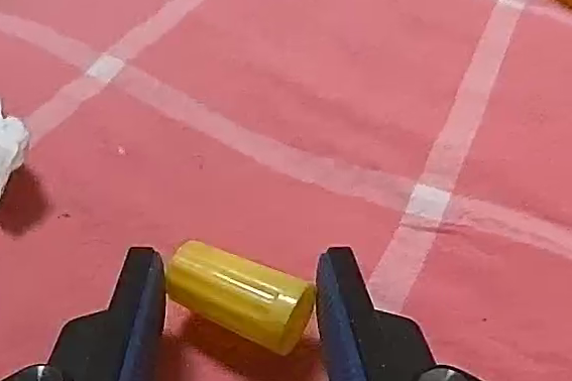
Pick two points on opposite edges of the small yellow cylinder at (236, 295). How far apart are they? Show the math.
True size ~ 1.5 cm
Endpoints: (223, 329), (251, 260)
Size in pixels = sqrt((251 - 223)**2 + (329 - 260)**2) = 74 px
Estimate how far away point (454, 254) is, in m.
0.131
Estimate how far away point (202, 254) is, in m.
0.123
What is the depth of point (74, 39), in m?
0.205
